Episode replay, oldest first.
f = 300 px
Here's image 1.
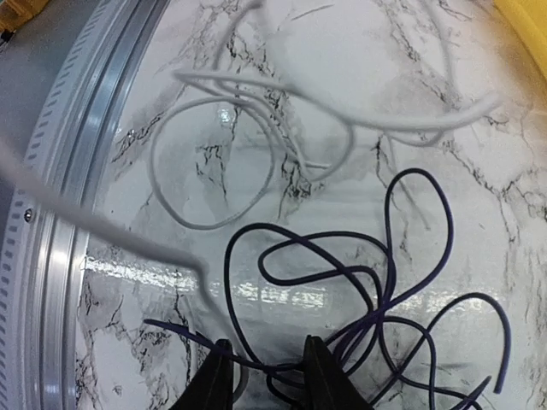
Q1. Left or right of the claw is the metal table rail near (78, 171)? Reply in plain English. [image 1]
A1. I'd say left.

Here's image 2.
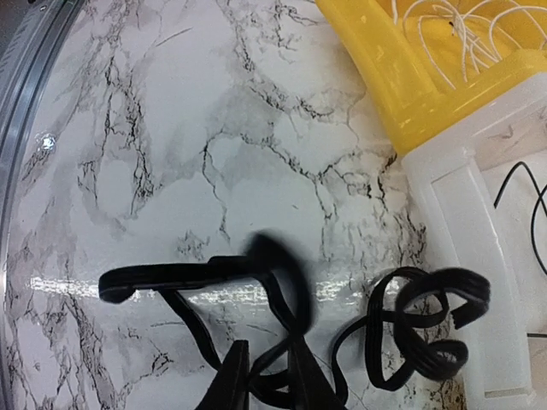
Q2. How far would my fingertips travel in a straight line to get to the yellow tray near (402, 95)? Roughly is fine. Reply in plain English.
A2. 113 mm away.

